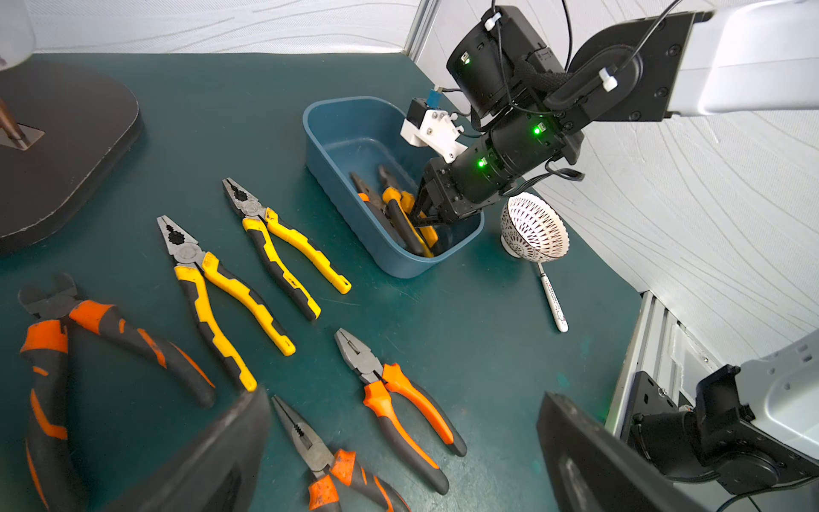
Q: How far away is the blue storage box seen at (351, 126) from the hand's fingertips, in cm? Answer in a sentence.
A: The Euclidean distance from the gripper fingertips to the blue storage box is 39.5 centimeters.
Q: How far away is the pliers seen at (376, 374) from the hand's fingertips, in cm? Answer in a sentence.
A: The Euclidean distance from the gripper fingertips to the pliers seen at (376, 374) is 19.1 centimeters.
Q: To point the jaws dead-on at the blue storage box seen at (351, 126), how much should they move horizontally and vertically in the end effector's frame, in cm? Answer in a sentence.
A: To line the gripper up with the blue storage box seen at (351, 126) in its own frame, it should move 7.8 centimeters to the left and 4.6 centimeters up.
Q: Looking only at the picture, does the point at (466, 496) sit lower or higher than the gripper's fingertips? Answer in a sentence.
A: The point at (466, 496) is lower in the picture.
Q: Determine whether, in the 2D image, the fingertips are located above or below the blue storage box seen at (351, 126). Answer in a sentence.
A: In the 2D image, the fingertips are below the blue storage box seen at (351, 126).
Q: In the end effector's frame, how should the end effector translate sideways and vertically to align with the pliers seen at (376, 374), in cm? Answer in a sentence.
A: The in-plane displacement from the gripper axis to the pliers seen at (376, 374) amounts to 2.7 centimeters to the left and 13.7 centimeters down.
